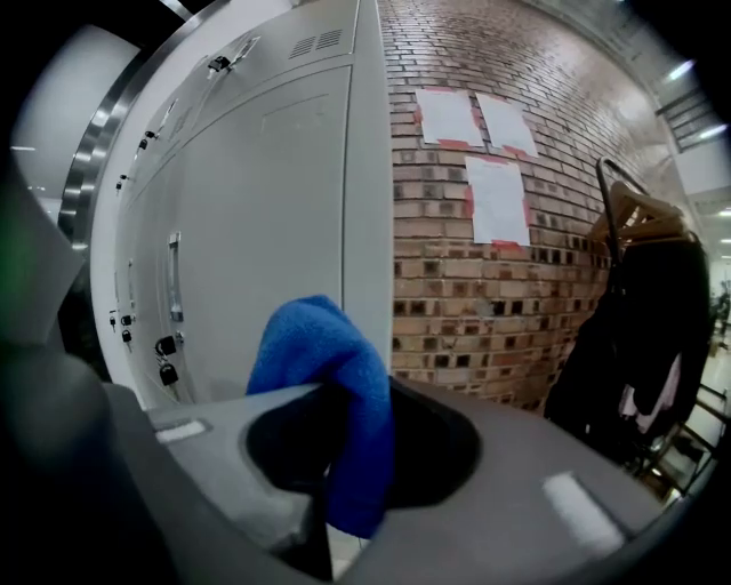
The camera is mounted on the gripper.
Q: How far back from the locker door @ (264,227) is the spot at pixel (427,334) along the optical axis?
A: About 0.406 meters.
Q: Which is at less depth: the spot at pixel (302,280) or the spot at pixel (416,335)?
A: The nearer one is the spot at pixel (302,280).
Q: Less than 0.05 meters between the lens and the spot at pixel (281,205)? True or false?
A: false
